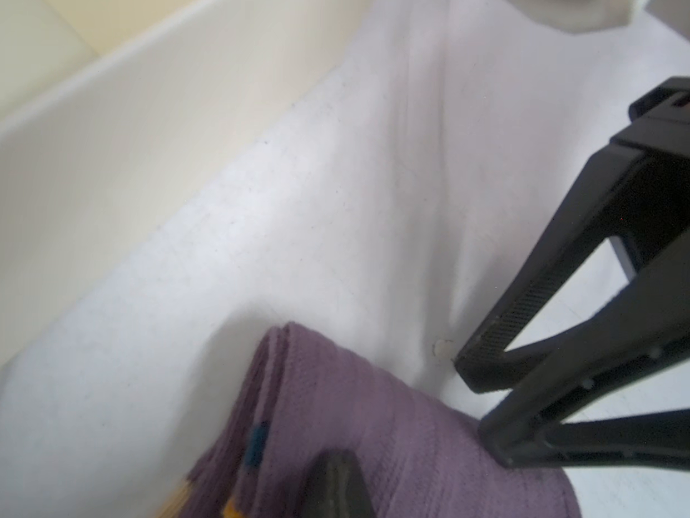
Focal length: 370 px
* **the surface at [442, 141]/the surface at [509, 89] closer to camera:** the surface at [442, 141]
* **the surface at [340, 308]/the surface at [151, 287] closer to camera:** the surface at [151, 287]
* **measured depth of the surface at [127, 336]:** 3.8 in
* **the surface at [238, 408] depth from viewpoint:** 3.8 in
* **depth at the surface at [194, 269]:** 4.2 in
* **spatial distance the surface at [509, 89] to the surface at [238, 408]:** 7.0 in
